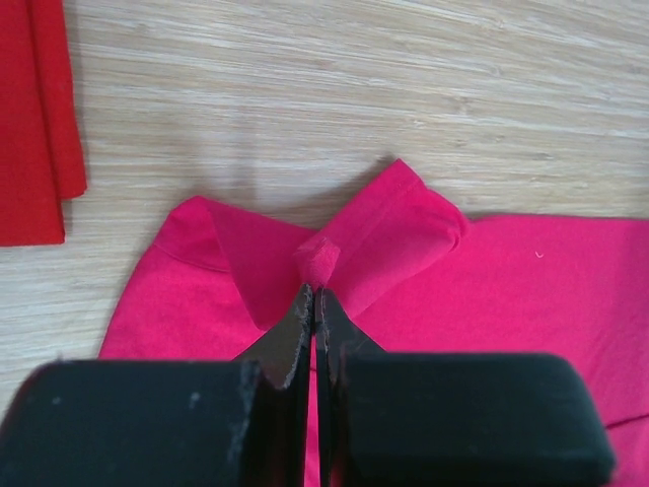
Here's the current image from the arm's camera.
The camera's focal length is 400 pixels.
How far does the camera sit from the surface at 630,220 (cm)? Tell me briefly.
The surface at 630,220 has a depth from the camera of 36.7 centimetres.
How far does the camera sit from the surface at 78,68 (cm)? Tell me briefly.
The surface at 78,68 has a depth from the camera of 18.3 centimetres.
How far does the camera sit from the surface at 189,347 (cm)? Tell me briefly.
The surface at 189,347 has a depth from the camera of 23.2 centimetres.
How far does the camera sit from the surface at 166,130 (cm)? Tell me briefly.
The surface at 166,130 has a depth from the camera of 20.3 centimetres.
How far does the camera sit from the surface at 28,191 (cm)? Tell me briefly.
The surface at 28,191 has a depth from the camera of 17.4 centimetres.
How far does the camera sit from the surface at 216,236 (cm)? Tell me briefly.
The surface at 216,236 has a depth from the camera of 21.5 centimetres.
